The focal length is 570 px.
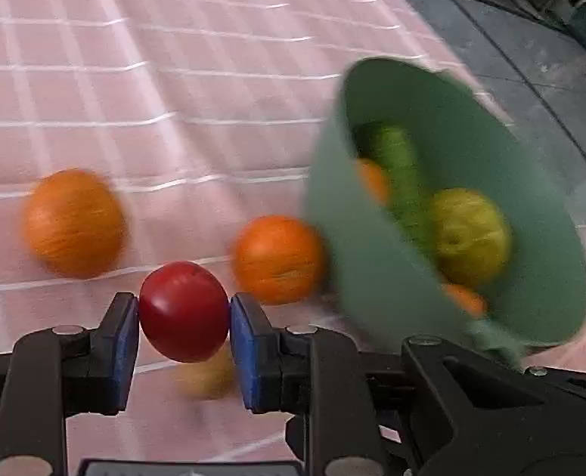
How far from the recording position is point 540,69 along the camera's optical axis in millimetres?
2338

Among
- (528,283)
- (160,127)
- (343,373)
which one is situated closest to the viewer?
(343,373)

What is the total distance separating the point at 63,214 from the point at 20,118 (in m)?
0.09

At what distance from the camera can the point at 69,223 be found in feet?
0.69

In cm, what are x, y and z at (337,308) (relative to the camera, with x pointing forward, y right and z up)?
(30.1, 2.4, -3.8)

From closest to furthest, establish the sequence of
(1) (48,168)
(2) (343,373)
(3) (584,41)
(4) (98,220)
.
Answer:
(2) (343,373) → (4) (98,220) → (1) (48,168) → (3) (584,41)

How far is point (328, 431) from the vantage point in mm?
74

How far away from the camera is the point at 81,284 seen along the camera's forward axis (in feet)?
0.78

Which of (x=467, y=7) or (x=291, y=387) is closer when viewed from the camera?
(x=291, y=387)

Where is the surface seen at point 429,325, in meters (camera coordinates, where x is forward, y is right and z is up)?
(0.245, 0.061, -0.039)

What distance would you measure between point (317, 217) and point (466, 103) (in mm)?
163

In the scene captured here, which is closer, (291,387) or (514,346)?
(291,387)

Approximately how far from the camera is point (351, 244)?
0.840 ft

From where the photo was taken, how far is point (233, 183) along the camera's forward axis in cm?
31.6

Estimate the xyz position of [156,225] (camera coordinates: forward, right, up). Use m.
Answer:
(0.277, -0.068, 0.006)

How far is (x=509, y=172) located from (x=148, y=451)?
0.29 meters

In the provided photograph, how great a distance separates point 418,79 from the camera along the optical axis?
1.159 ft

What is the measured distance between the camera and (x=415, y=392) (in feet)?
0.31

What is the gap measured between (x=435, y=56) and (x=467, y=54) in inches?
57.27

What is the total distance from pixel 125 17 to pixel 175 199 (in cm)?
15.3

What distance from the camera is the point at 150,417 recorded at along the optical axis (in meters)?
0.22

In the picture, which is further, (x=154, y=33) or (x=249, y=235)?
(x=154, y=33)

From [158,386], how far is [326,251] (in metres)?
0.10
